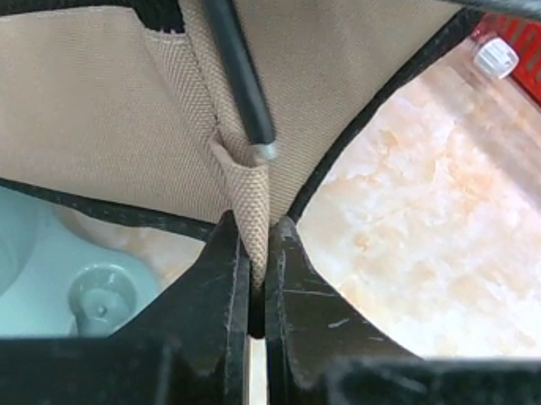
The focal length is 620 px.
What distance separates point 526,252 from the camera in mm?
487

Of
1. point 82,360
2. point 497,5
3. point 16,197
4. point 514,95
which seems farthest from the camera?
point 514,95

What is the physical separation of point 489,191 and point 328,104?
40.1 centimetres

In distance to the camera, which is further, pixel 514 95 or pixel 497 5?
pixel 514 95

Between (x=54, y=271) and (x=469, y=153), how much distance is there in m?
0.37

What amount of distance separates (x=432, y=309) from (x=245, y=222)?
34.6 centimetres

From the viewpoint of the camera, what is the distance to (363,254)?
1.461ft

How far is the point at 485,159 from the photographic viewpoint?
53.7 cm

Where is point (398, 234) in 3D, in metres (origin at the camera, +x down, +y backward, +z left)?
(0.023, -0.464, -0.095)

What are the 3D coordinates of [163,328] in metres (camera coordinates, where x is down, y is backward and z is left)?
(0.017, -0.083, 0.014)

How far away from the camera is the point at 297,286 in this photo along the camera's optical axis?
10.0 cm

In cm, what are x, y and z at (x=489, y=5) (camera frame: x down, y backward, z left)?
(-2.9, -8.9, -3.2)

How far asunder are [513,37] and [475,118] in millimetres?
100

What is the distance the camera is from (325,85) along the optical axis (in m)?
0.15

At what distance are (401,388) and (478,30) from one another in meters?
0.66

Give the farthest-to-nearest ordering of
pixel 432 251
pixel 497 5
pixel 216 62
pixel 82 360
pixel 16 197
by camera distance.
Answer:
pixel 432 251, pixel 16 197, pixel 216 62, pixel 497 5, pixel 82 360

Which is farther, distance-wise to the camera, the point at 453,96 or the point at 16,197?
the point at 453,96

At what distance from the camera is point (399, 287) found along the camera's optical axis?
1.434 ft

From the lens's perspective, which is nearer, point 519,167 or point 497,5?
point 497,5

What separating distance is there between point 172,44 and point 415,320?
0.35 m

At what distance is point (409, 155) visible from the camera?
0.52 meters

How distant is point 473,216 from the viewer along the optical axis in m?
0.49

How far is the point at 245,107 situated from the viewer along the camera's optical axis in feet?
0.35
